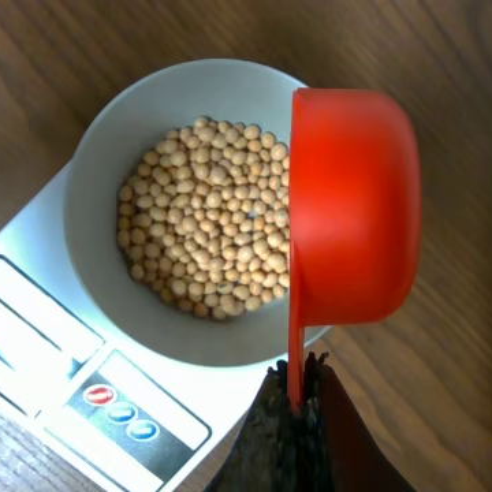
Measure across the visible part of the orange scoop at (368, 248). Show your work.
Real span ≈ 2.6 cm
Endpoints: (291, 248), (417, 248)
Span in pixels = 417 − 291 = 126 px
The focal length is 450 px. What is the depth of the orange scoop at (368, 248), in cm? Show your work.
Distance from the camera = focal length × real span / span in pixels = 450 × 2.6 / 126 = 9.3 cm
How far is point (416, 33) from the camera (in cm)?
27.3
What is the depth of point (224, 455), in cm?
25.5
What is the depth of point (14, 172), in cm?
23.3
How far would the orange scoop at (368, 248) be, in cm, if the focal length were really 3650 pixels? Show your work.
Distance from the camera = focal length × real span / span in pixels = 3650 × 2.6 / 126 = 75.3 cm
